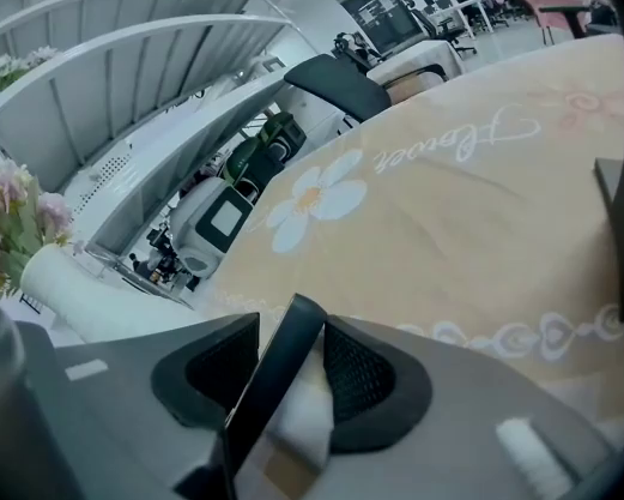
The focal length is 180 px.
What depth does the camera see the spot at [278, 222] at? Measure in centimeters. 27 cm
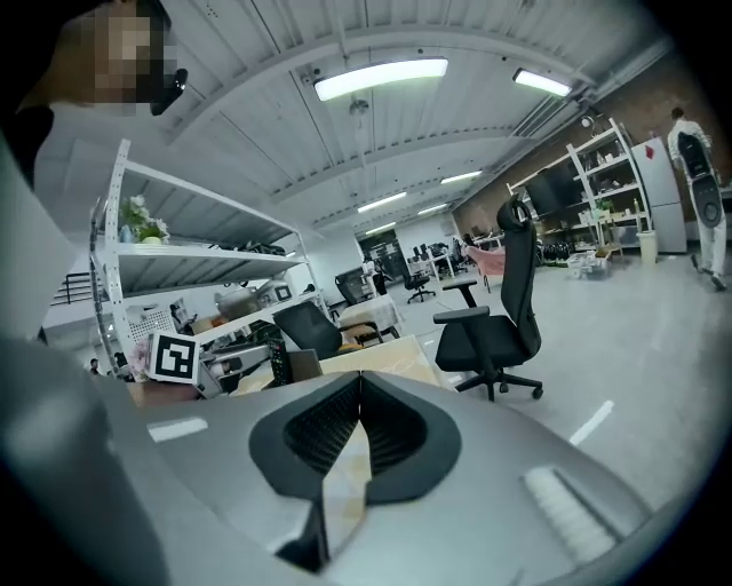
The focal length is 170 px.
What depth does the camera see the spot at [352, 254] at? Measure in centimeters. 513 cm
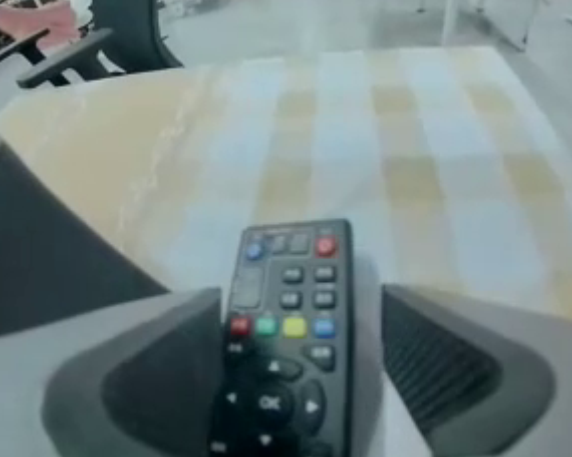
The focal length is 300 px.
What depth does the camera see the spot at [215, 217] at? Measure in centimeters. 17 cm
